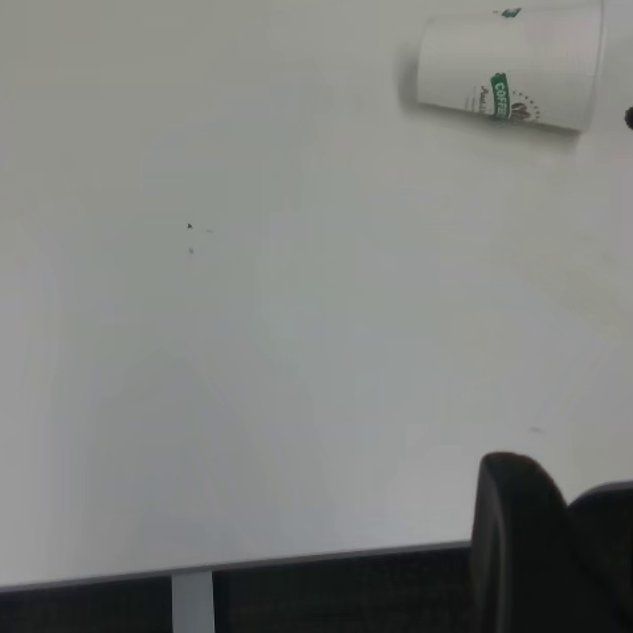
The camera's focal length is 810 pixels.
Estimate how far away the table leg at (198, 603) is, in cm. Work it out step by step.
Actual span ≈ 5.8 cm
Edges: (173, 604), (214, 603)
Span in pixels = √((214 - 173)² + (604 - 603)²) = 41 px
Depth = focal length × actual span / span in pixels = 810 × 5.8 / 41 = 114.6 cm
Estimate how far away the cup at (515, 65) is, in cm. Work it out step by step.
Actual span ≈ 12.1 cm
Edges: (416, 65), (599, 65)
Span in pixels = 599 - 416 = 183 px
Depth = focal length × actual span / span in pixels = 810 × 12.1 / 183 = 53.6 cm
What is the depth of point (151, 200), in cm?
57.6
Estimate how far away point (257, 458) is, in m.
0.49
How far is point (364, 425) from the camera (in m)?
0.49
